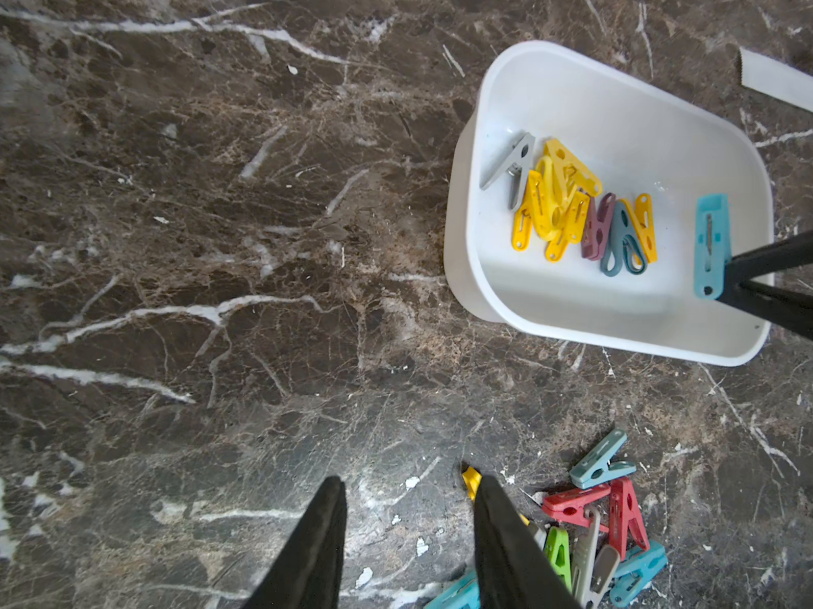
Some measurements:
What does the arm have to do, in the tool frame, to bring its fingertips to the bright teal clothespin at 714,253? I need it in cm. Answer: right 17.5 centimetres, then up 2.4 centimetres, then forward 12.4 centimetres
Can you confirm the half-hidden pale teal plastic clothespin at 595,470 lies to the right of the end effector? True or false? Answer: true
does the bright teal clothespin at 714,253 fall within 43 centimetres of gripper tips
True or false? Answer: true
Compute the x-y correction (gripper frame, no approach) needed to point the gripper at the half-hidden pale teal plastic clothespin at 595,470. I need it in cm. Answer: right 13.8 centimetres, then down 12.9 centimetres
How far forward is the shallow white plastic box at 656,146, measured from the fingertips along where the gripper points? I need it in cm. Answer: 22.7 centimetres
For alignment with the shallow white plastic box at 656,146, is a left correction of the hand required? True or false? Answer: false
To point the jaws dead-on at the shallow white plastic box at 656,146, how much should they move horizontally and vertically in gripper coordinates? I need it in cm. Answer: right 19.4 centimetres, then up 7.0 centimetres
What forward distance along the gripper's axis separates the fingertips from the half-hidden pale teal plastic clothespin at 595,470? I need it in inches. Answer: 4.4 inches
